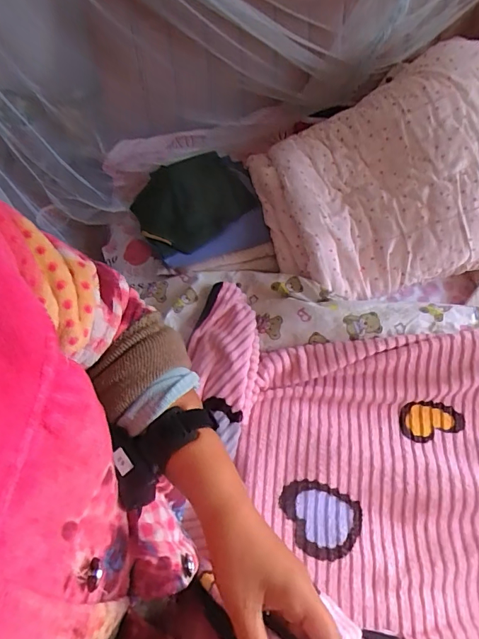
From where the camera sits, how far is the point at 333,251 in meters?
0.925

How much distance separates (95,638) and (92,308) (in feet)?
0.804

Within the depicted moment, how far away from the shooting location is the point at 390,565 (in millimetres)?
733

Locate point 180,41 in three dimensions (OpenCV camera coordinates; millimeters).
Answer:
(-118, -551, 829)

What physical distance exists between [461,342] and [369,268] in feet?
0.778

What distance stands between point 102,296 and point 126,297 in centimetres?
3.6

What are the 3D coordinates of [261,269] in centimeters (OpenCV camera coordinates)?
(5.5, -12.6, 105.1)

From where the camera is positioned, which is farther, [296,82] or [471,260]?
[296,82]

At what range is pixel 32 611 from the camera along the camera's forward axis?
0.805ft

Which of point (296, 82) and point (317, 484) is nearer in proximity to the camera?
point (317, 484)

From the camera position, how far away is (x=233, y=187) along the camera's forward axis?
1105 mm

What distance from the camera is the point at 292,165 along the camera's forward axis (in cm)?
100.3

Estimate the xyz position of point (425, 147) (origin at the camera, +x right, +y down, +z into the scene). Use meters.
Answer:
(0.401, -0.370, 0.905)

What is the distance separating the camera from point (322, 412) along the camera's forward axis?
0.873m

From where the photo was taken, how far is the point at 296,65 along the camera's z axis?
3.528 feet

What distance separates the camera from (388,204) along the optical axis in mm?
923

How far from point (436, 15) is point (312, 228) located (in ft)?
2.045

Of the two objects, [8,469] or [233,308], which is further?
[233,308]

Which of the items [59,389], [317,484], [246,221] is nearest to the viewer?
[59,389]

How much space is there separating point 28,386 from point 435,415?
81.3cm

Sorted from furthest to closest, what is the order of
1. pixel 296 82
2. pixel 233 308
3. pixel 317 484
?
pixel 296 82 → pixel 233 308 → pixel 317 484

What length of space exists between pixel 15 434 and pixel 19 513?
0.147 ft

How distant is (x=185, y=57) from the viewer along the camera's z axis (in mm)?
875
